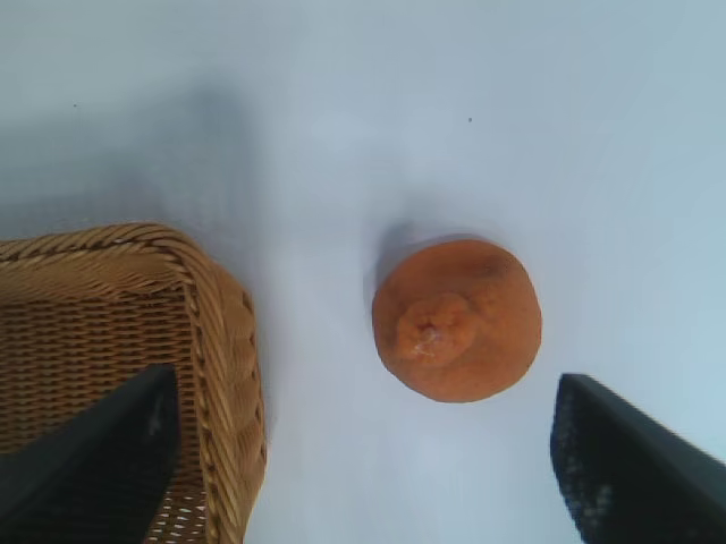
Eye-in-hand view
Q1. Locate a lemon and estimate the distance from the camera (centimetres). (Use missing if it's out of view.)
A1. missing

